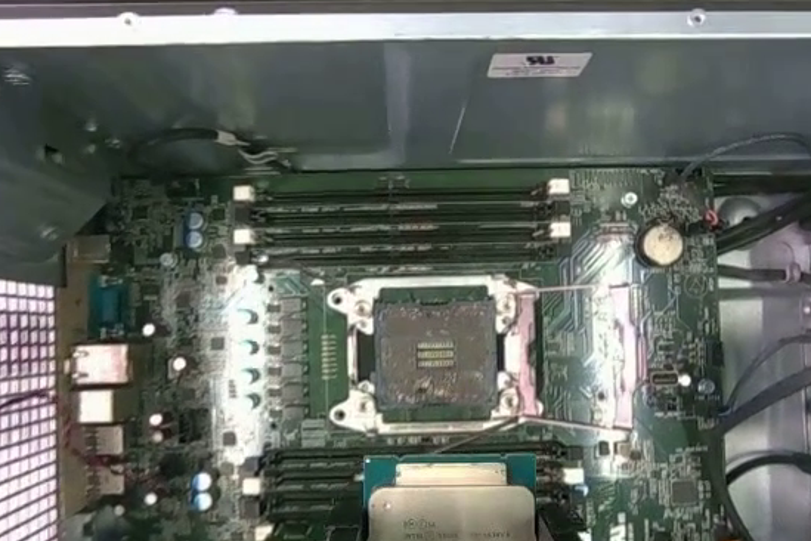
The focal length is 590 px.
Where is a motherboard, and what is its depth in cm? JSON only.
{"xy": [310, 322], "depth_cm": 28.8}
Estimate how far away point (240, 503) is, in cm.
28.3
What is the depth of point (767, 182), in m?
0.311
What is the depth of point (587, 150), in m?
0.275
